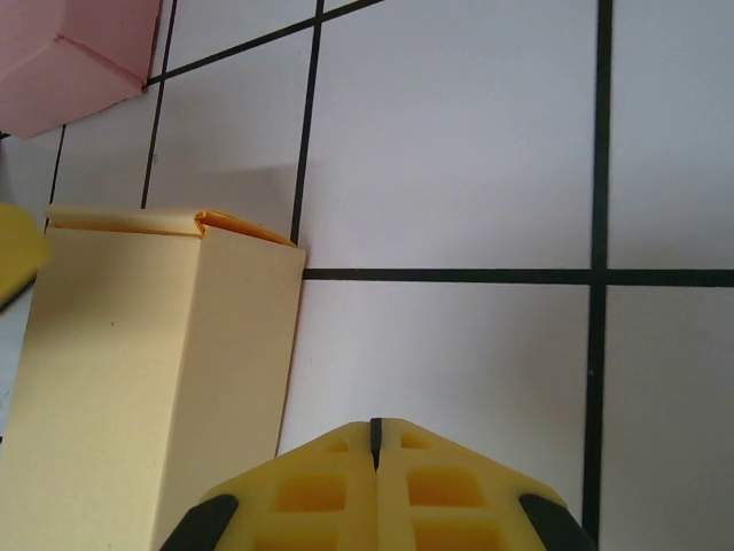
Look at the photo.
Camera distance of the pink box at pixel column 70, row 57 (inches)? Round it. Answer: I'd say 8 inches.
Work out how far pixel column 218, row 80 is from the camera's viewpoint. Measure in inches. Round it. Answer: Close to 8 inches.
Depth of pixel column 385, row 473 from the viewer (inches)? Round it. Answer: About 3 inches.
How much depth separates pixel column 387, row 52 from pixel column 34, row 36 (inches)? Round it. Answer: Pixel column 34, row 36 is farther by 2 inches.
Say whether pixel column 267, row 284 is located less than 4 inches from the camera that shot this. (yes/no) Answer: no
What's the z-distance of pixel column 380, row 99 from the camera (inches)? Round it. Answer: About 6 inches.
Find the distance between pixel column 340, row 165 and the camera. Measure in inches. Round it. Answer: Estimated at 6 inches.
